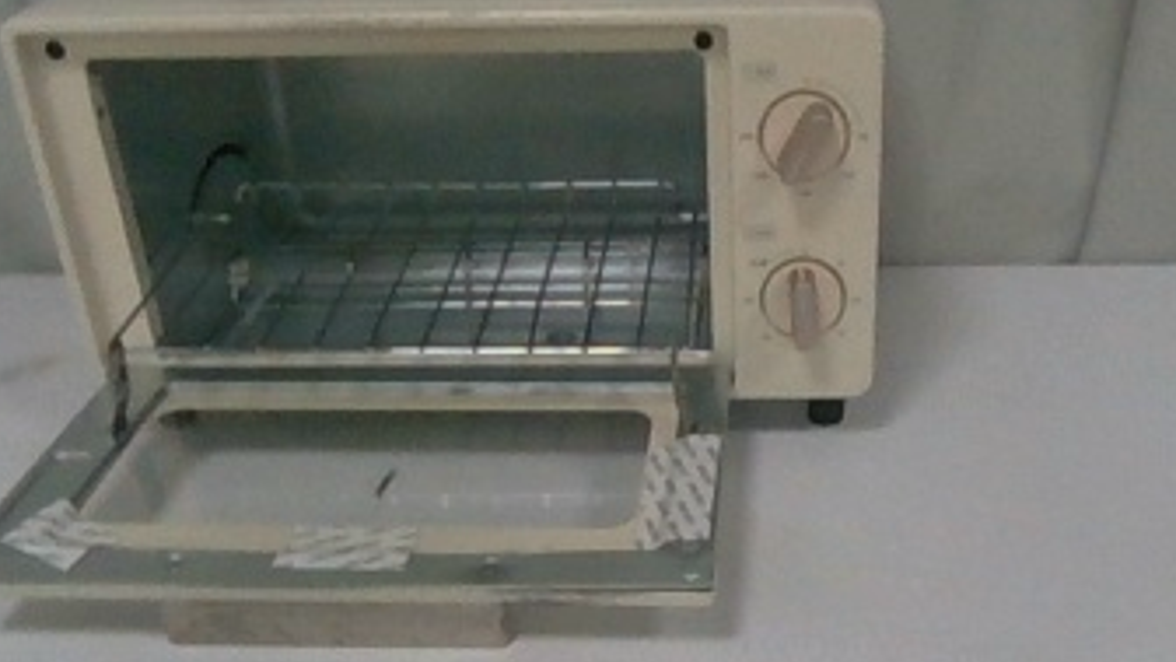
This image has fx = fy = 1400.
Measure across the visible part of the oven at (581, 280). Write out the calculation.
Real size ≈ 35.3 cm
Endpoints: (68, 280), (873, 280)
Apparent size = 873 - 68 = 805 px
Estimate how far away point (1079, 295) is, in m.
0.816
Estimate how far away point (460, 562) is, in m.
0.523
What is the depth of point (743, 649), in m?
0.530
